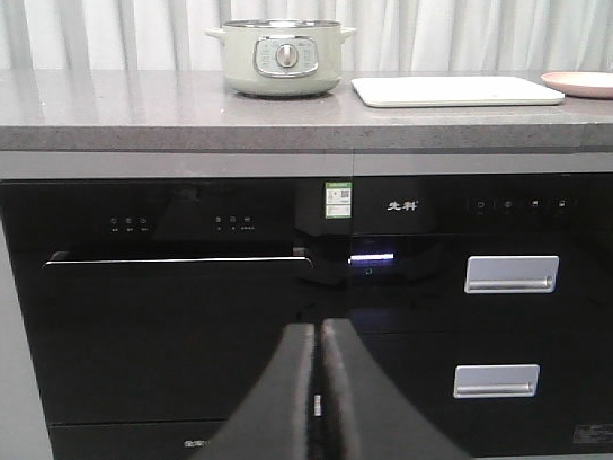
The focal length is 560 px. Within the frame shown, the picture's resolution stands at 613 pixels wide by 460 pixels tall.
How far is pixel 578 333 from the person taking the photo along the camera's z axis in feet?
3.536

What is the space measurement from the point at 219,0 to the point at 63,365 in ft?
3.104

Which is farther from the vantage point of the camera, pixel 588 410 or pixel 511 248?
pixel 588 410

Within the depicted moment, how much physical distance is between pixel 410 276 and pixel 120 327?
53.6 cm

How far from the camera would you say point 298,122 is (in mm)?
911

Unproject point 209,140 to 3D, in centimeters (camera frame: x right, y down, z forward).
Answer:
(-15.7, -14.5, 90.0)

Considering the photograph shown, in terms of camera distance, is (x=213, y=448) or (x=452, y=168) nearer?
(x=213, y=448)

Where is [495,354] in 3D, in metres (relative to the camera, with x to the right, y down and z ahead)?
(0.367, 0.242, 1.093)

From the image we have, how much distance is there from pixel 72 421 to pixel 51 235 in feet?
1.297

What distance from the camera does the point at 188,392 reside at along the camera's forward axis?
3.596ft

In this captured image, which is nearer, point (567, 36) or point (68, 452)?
point (68, 452)

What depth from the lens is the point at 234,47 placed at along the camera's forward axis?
42.00 inches

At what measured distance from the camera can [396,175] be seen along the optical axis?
37.07 inches

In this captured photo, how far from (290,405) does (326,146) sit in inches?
33.00

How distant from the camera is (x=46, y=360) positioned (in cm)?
104.9

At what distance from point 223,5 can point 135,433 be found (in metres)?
1.036

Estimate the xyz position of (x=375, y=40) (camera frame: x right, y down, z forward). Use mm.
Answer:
(183, -501, 1463)

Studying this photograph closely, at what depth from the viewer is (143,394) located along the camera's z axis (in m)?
1.092

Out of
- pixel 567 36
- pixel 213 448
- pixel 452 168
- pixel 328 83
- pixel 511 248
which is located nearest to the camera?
pixel 213 448

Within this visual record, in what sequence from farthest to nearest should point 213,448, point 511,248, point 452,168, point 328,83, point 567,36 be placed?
point 567,36
point 328,83
point 511,248
point 452,168
point 213,448

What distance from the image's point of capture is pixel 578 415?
1160mm

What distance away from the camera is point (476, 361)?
109.8 centimetres

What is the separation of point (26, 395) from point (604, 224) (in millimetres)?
1107
